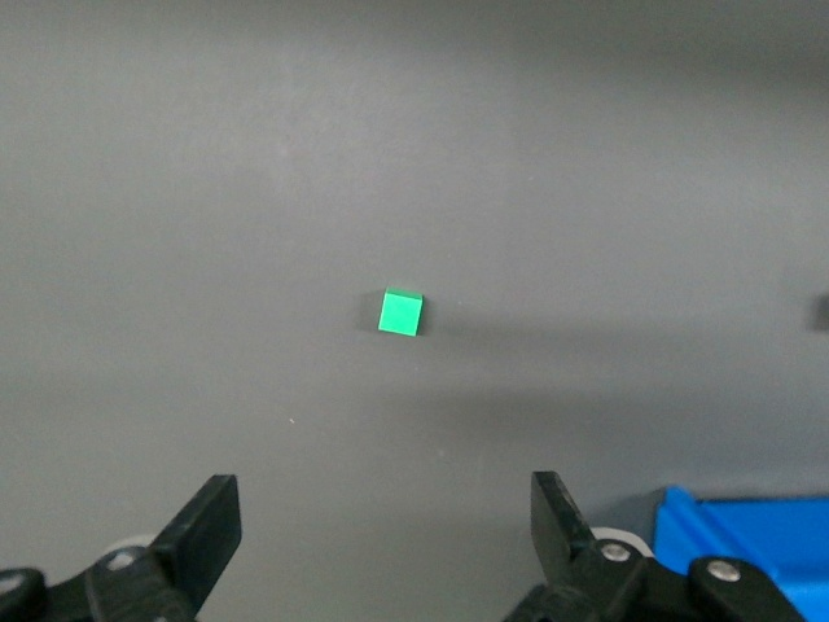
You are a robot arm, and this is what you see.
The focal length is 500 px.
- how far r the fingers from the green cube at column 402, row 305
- Approximately 318 millimetres.
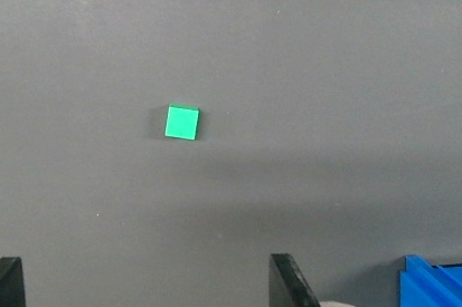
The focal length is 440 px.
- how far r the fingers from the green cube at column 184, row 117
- Approximately 365 millimetres.
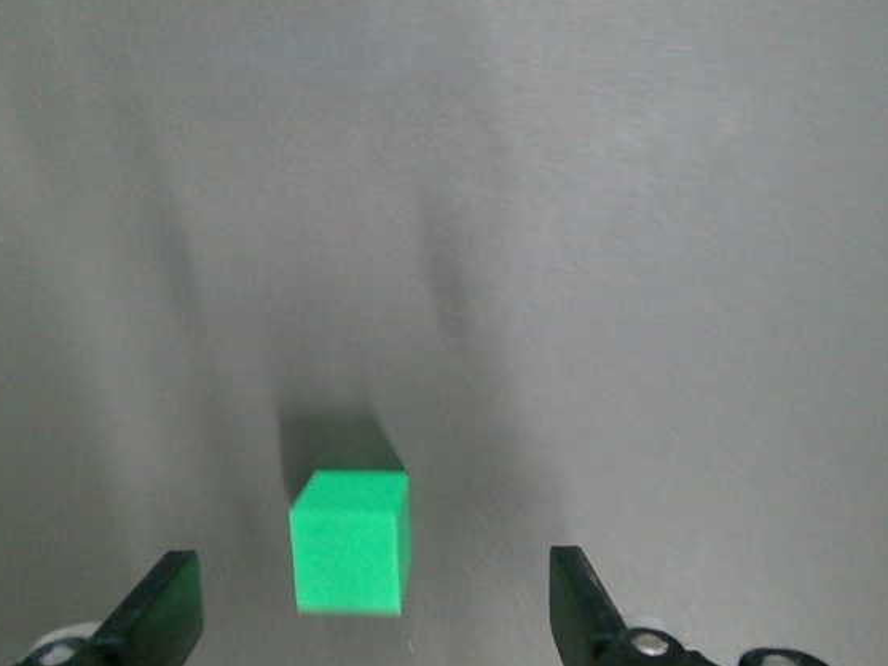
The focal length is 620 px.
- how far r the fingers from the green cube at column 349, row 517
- Approximately 38 millimetres.
